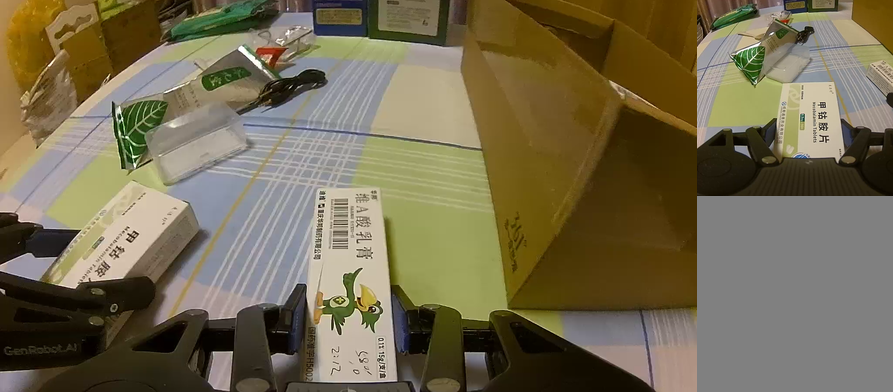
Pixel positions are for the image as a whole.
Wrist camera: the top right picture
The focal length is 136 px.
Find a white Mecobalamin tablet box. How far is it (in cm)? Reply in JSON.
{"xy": [810, 110], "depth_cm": 15.0}
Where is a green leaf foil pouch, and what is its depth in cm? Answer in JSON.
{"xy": [750, 63], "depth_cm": 22.3}
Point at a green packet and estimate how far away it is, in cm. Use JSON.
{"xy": [735, 16], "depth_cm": 44.5}
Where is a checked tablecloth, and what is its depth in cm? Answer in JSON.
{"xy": [719, 106], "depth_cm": 19.7}
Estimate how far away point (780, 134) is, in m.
0.131
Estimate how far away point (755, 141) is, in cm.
7.6
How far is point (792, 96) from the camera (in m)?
0.165
